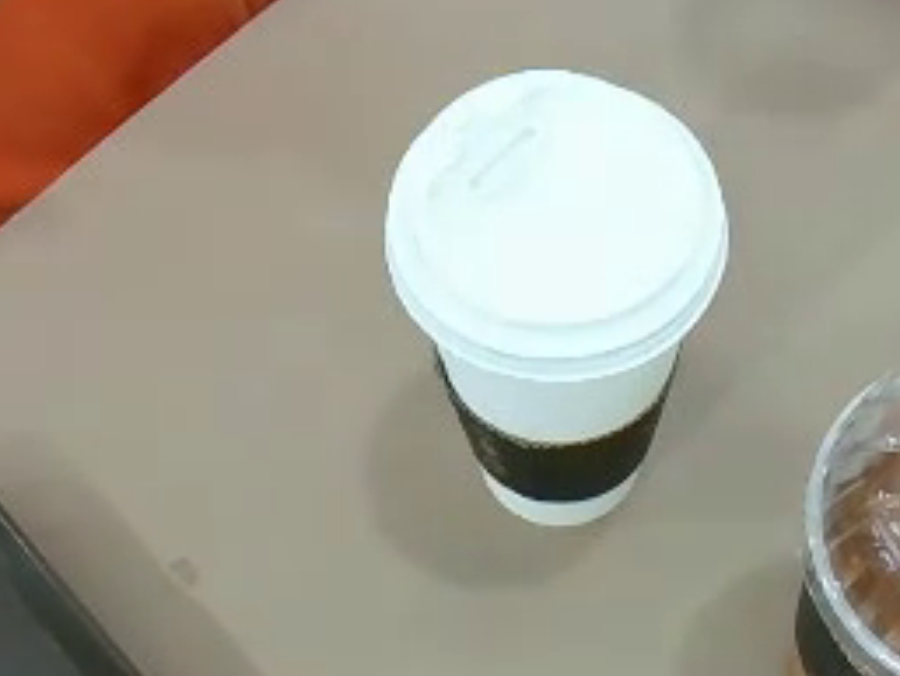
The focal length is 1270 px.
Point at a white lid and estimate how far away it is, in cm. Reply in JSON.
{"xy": [555, 201], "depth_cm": 32.3}
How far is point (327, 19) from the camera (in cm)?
58.3
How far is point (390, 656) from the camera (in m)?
0.448
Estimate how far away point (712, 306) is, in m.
0.485
